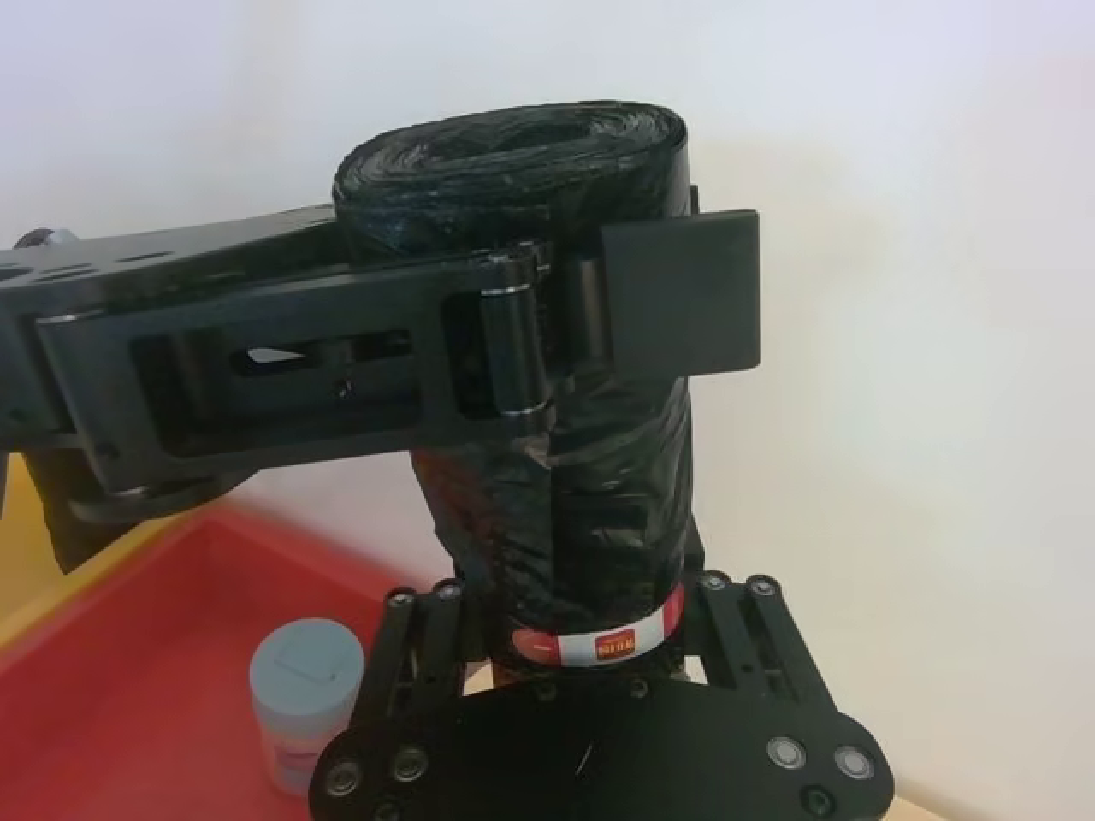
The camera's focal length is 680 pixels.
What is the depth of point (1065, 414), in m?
0.22
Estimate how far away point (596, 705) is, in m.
0.11
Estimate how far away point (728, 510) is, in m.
0.29
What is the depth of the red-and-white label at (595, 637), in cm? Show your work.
Actual size ~ 3.4 cm
Edge pixels: (524, 659), (681, 612)
Apparent size = sqrt((681 - 524)**2 + (659 - 612)**2) = 164 px
Depth = focal length * actual size / apparent size = 680 * 3.4 / 164 = 14.1 cm
